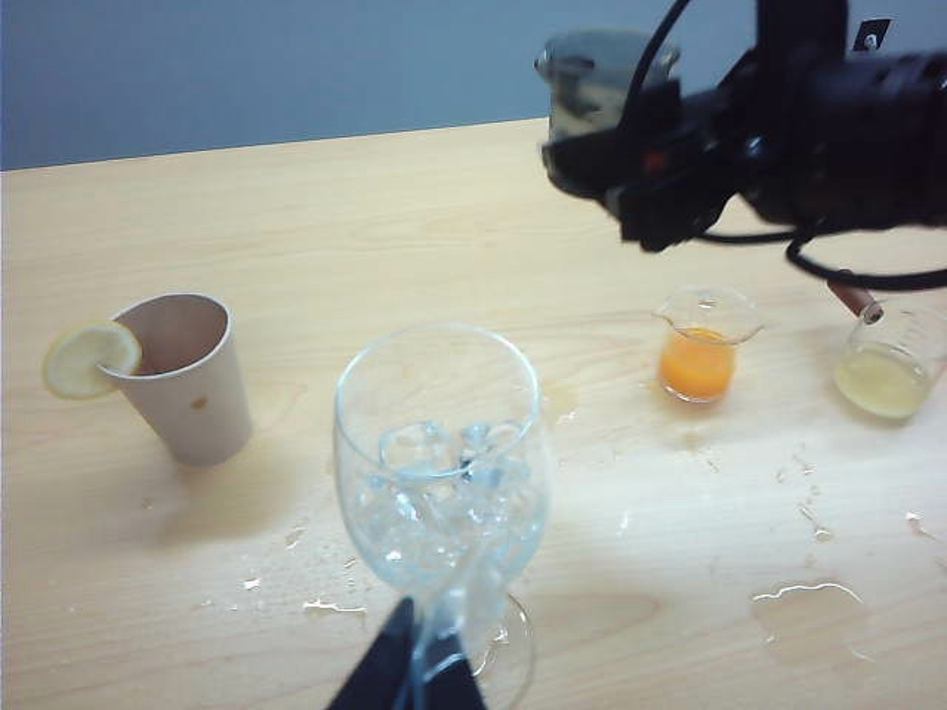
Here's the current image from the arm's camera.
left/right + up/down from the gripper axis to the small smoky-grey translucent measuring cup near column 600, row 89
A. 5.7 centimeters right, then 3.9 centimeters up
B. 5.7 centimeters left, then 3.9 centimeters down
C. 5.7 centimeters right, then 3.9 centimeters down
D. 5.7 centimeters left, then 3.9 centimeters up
A. 5.7 centimeters right, then 3.9 centimeters up

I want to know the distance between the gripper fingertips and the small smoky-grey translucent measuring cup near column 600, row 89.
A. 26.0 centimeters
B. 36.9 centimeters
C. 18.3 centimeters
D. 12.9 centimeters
A. 26.0 centimeters

